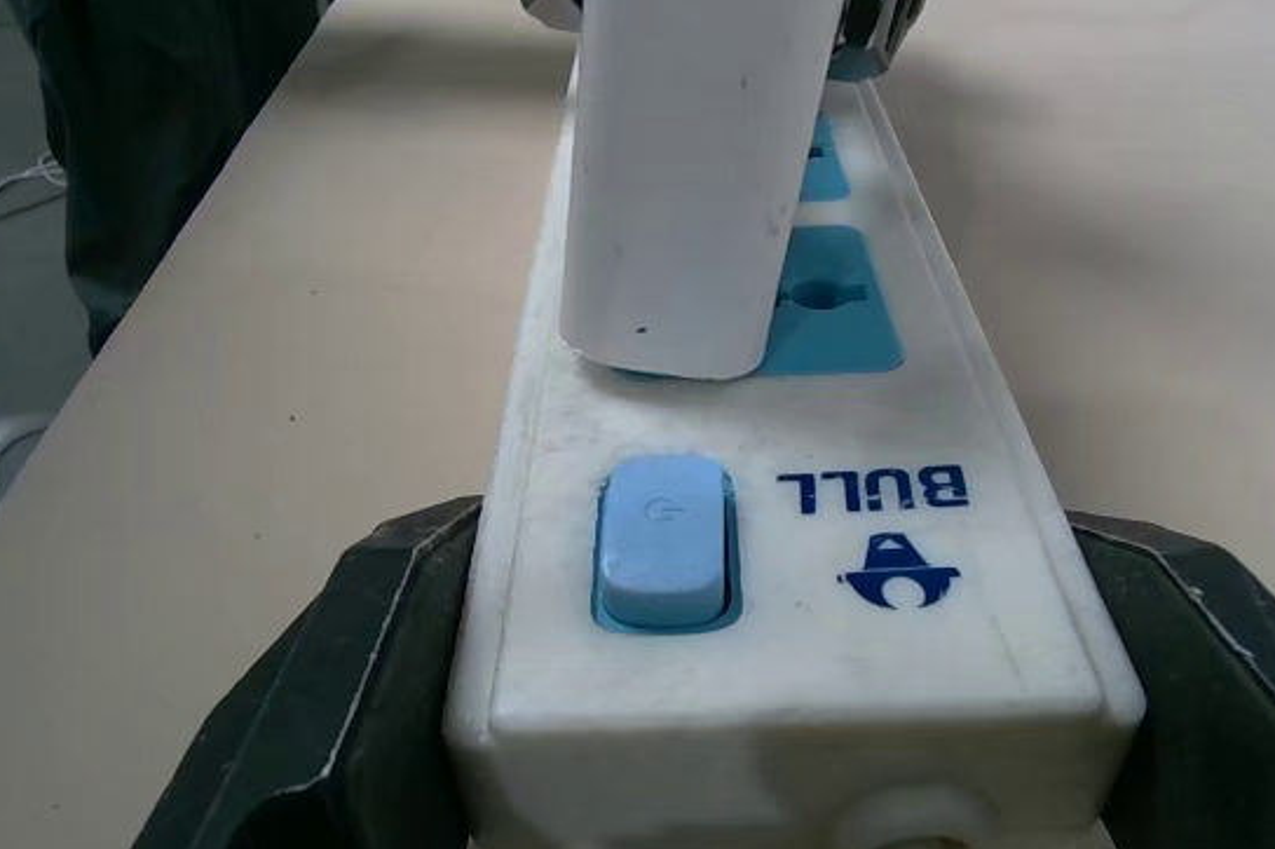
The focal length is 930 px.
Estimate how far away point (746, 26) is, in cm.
7.3
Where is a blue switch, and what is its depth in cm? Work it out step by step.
Position in the image: (662, 540)
Edges: (598, 542), (725, 542)
Size in pixels = 725 − 598 = 127 px
True size ≈ 1.0 cm
Depth = focal length × true size / size in pixels = 930 × 1.0 / 127 = 7.3 cm
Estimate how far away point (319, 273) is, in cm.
16.9
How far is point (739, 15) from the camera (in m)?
0.07
